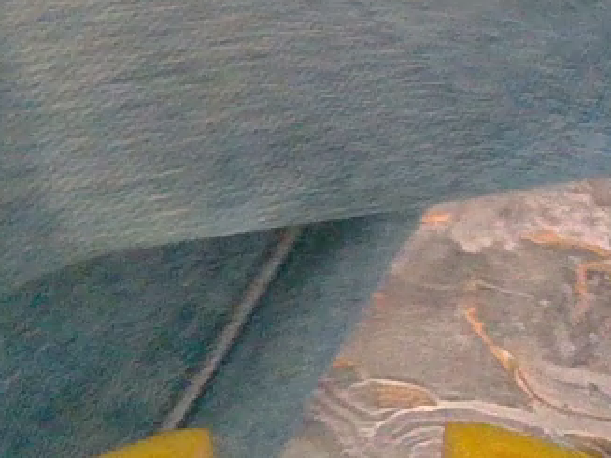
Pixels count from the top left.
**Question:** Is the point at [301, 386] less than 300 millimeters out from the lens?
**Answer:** yes

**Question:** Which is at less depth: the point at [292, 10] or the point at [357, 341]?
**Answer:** the point at [292, 10]

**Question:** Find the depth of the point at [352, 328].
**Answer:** 141 millimeters

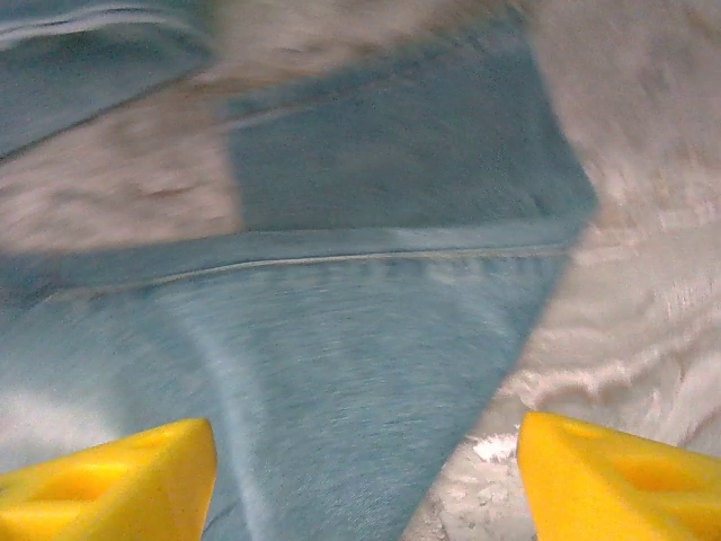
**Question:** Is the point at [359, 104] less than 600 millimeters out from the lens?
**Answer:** yes

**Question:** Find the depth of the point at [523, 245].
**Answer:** 233 millimeters

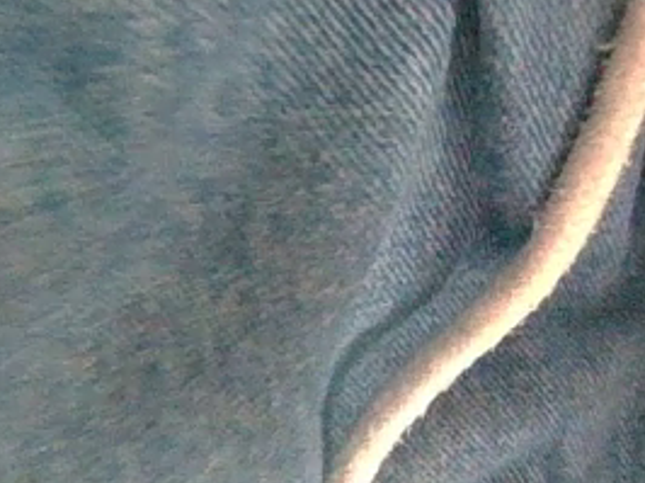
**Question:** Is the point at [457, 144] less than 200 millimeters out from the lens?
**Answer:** yes

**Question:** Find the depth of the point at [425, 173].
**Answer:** 109 millimeters

